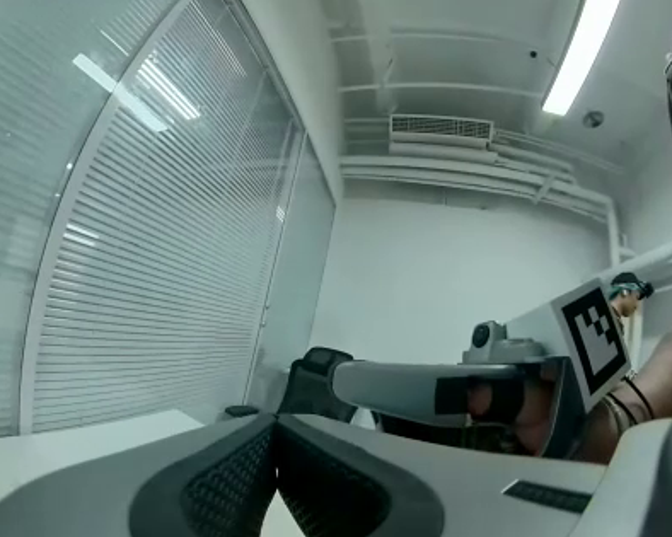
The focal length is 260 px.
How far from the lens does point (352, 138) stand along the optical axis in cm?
236.4

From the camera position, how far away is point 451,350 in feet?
6.790

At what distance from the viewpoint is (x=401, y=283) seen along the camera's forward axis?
223.2cm

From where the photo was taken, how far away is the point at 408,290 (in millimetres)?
2215

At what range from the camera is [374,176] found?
7.477 feet

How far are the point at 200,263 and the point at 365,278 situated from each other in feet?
5.395

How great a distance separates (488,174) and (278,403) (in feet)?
7.954

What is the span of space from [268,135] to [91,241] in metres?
0.934

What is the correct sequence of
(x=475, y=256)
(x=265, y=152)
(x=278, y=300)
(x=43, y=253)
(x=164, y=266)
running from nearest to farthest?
(x=43, y=253) < (x=164, y=266) < (x=265, y=152) < (x=278, y=300) < (x=475, y=256)

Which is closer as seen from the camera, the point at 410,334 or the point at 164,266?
the point at 164,266

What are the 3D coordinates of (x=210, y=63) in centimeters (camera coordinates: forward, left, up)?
(68.0, 37.5, 70.6)

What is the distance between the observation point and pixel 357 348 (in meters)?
2.114

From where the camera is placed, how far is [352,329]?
215.5 centimetres

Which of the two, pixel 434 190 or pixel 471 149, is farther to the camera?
pixel 434 190

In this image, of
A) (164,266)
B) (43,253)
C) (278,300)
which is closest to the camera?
(43,253)

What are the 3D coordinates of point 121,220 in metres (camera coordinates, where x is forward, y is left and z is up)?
(0.480, 0.503, 0.130)

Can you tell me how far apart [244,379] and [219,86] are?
4.211 ft

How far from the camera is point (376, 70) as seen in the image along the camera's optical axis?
1815 mm

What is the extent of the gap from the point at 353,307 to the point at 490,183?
1568 millimetres

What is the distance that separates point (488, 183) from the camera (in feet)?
6.863

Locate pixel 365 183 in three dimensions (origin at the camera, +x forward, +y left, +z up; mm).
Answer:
(2522, -305, 829)

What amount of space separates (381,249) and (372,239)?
121 millimetres

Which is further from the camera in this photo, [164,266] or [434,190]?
[434,190]
